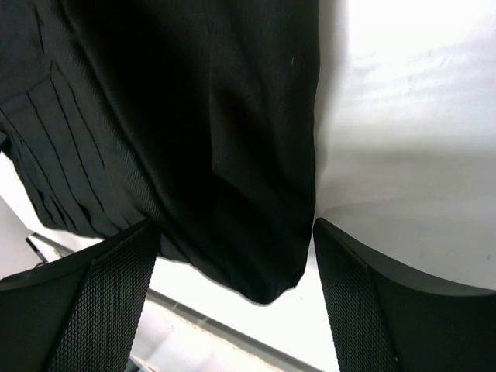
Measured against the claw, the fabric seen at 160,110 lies left.
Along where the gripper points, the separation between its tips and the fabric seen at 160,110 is 0.031 m.
